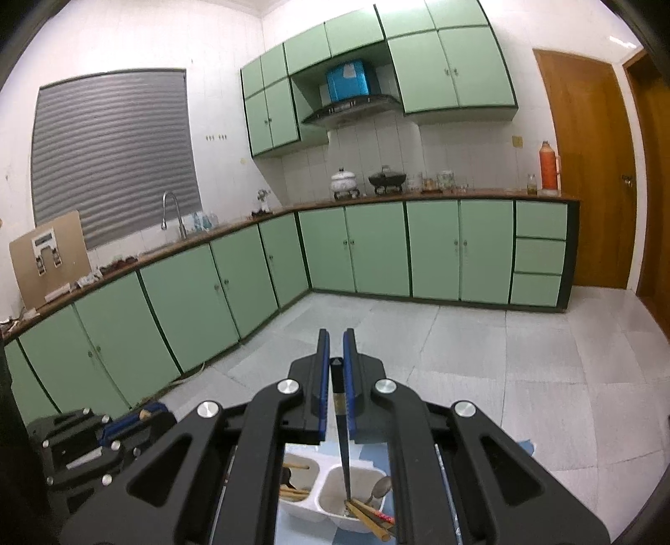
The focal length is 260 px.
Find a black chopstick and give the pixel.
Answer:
(342, 445)

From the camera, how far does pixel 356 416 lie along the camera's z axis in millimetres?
69

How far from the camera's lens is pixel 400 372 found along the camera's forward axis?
121.3cm

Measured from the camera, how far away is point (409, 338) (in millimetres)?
1459

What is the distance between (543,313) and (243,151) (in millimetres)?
2892

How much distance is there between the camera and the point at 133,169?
1352 millimetres

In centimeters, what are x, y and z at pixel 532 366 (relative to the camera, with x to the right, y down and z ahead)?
(100.9, 47.2, 96.8)

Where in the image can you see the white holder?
(331, 505)

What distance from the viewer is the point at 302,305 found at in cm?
212.9

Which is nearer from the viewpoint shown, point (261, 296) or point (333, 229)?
point (261, 296)

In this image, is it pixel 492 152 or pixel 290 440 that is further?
pixel 492 152

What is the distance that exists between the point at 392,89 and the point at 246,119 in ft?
4.731

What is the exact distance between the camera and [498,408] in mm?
830

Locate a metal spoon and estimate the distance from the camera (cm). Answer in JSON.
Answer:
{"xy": [379, 489], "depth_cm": 20.4}

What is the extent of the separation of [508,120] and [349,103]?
4.100 feet

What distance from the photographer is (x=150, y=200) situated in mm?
1510

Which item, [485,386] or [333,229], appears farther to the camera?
[333,229]

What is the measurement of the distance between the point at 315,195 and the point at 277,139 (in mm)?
731

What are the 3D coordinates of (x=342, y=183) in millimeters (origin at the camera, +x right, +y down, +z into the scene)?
(53, -736, 2009)

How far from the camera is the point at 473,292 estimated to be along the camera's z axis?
1.566 meters
